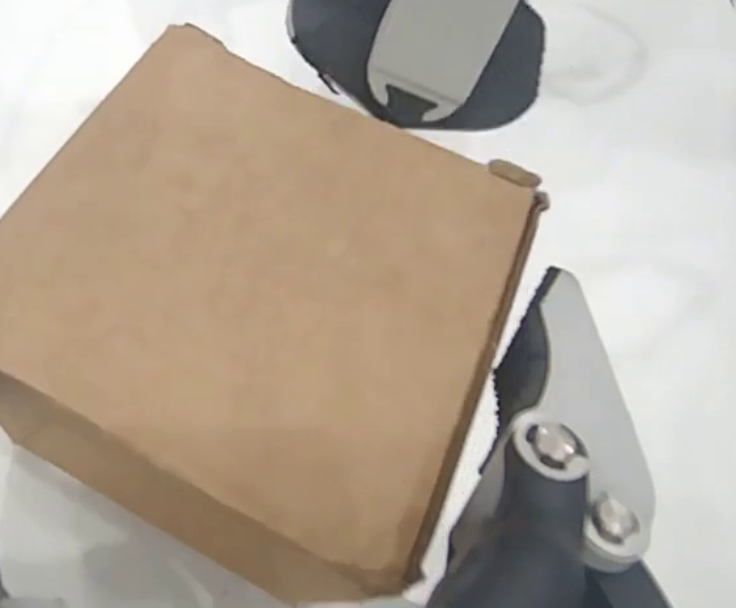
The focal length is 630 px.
In three-dimensional space, how far apart are the surface at column 118, row 399 and the surface at column 615, row 228 (cm)? Tell me briefly.

Approximately 20.3 cm.

In three-dimensional space, how far apart are the surface at column 234, row 245 and the surface at column 171, row 166 (cm)? Tell me briefly.

Approximately 2.0 cm.

In three-dimensional space, how far apart are the surface at column 375, row 336 and the surface at column 293, row 300 (cm)? Tell me briefly.

Approximately 1.4 cm.

